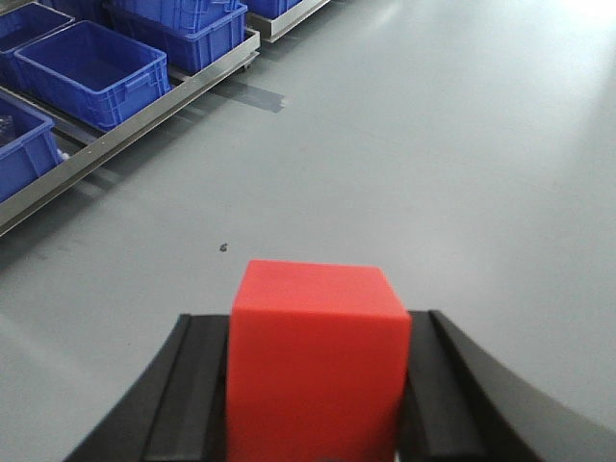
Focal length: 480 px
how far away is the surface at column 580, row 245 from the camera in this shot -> 1.37 meters
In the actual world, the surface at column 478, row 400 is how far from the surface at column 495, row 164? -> 1.70 meters
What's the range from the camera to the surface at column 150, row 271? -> 1.45 meters
